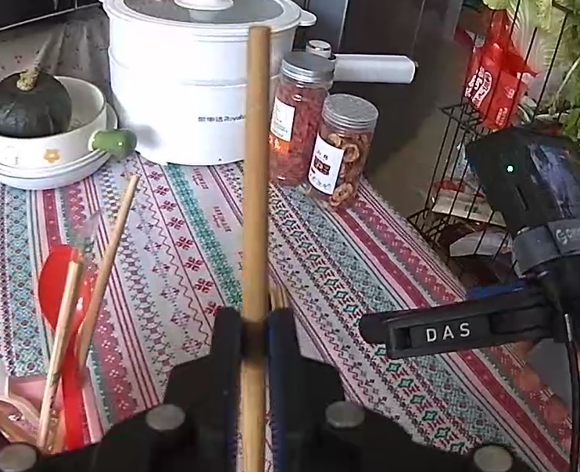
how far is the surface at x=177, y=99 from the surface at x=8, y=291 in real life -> 10.1 inches
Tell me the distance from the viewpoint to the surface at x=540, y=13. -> 15.8 inches
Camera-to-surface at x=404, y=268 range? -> 18.9 inches
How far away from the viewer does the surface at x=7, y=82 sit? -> 17.1 inches
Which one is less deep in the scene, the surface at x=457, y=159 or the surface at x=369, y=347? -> The surface at x=369, y=347
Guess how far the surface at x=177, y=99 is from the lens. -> 18.8 inches
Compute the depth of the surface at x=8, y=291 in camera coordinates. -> 14.5 inches
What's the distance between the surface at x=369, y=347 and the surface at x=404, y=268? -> 4.4 inches
